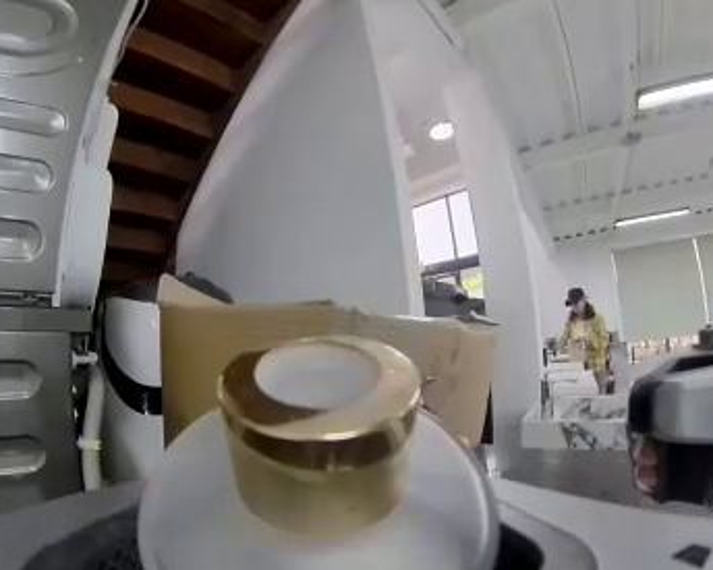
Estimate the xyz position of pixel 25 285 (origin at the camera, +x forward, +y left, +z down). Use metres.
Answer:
(0.264, 0.407, -0.010)

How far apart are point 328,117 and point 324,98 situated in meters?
0.111

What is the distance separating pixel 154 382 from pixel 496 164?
1.910m

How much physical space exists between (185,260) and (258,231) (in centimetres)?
84.6

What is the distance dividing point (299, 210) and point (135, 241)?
127.5cm

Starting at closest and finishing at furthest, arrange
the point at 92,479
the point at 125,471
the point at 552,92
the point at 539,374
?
1. the point at 92,479
2. the point at 125,471
3. the point at 539,374
4. the point at 552,92

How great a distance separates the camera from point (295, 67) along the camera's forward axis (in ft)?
4.568

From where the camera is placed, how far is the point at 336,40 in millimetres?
1236

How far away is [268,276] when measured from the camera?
4.401 feet

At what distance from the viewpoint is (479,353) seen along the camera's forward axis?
582 mm

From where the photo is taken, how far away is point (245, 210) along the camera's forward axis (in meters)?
1.508

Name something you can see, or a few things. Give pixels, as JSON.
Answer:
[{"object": "bottle", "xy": [316, 550]}]

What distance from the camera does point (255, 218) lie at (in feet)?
4.747

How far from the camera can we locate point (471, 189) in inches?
67.25

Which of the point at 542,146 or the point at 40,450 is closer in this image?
the point at 40,450

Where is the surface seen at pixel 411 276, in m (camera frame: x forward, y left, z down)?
(0.966, -0.169, -0.026)

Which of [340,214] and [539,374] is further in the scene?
[539,374]

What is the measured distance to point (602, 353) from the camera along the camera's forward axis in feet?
7.600
